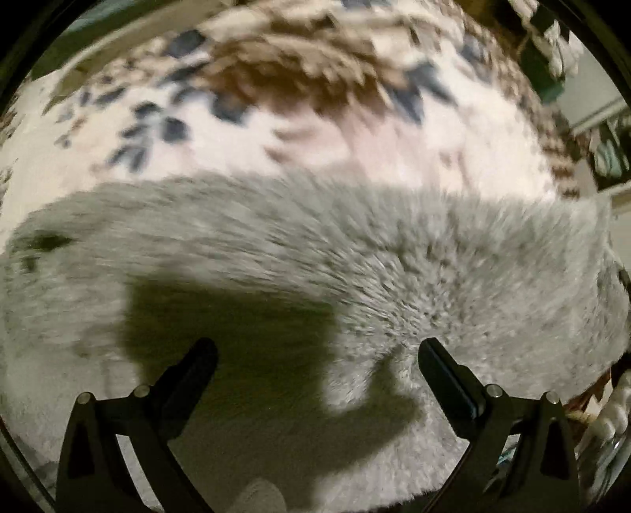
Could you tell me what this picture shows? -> Two black gripper fingers are held over a fluffy grey piece of fabric, with a floral patterned blanket behind it and some household clutter at the edges.
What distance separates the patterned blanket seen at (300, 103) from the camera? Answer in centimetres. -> Roughly 10.5 centimetres from the viewpoint.
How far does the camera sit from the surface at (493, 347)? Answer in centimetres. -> 12.2 centimetres.
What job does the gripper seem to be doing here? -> Possibly handling or tidying bedding
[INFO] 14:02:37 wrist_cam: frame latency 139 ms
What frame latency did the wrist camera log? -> The logged frame latency was 139 ms.
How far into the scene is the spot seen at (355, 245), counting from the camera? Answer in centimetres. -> 11.1 centimetres from the camera.
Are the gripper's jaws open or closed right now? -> The gripper is open, with a wide gap between its two black fingers.
